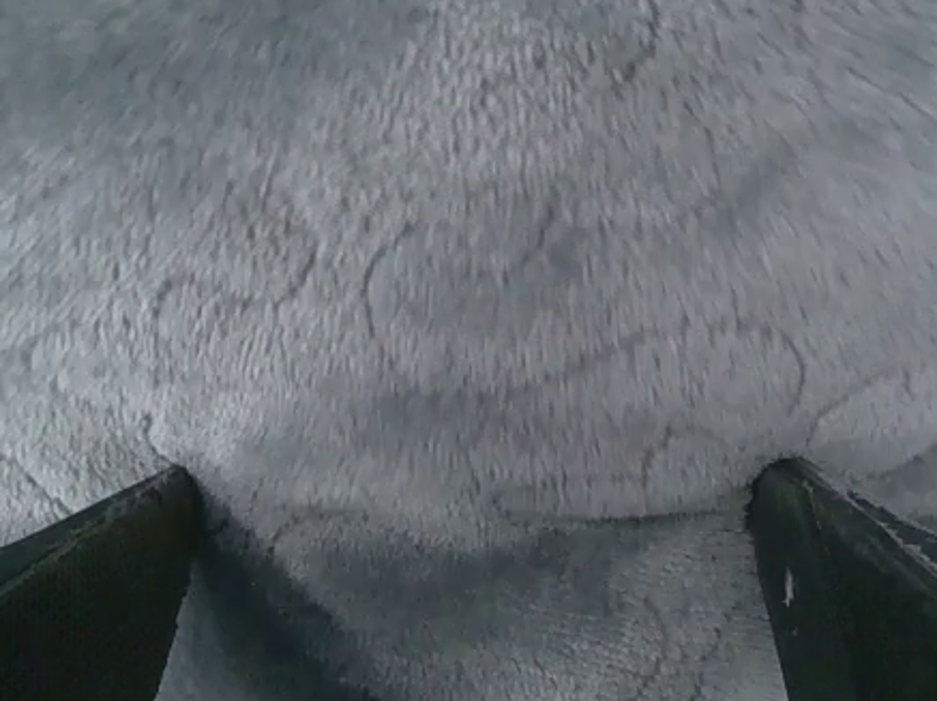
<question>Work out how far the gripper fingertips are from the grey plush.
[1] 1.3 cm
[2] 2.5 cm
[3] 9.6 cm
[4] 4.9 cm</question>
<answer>[4]</answer>
